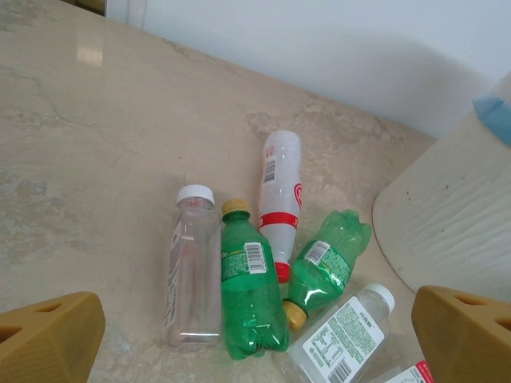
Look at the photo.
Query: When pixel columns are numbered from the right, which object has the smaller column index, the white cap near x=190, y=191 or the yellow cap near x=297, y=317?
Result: the yellow cap
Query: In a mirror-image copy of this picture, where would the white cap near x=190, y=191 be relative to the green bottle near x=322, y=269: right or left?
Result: right
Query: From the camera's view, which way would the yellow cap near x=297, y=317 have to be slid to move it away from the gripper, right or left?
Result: right
